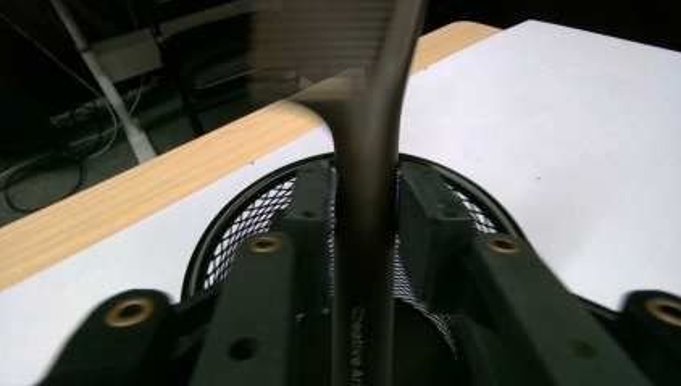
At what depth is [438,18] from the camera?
1276 mm

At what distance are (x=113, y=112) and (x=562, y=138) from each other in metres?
1.81

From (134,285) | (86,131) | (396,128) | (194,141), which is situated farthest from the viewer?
(86,131)

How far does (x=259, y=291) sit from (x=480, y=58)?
1.265ft

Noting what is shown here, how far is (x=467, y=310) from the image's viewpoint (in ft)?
0.25

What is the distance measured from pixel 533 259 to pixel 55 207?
0.35 metres

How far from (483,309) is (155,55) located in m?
1.56

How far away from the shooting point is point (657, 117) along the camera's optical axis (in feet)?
0.92

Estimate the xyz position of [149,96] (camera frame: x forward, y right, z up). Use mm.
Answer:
(1738, -954, 483)

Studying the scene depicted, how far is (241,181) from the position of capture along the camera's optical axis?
262mm

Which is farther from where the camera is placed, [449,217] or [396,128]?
[396,128]

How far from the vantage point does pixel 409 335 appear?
0.547ft

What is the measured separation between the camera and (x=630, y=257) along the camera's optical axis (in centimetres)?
19.3

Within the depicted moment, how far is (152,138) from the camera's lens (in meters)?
1.48

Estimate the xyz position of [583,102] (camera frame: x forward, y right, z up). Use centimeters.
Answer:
(30.1, 21.1, 7.8)

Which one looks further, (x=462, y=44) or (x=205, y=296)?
(x=462, y=44)

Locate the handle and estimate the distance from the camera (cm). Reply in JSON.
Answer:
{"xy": [367, 265], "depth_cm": 10.1}

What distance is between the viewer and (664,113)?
0.925ft
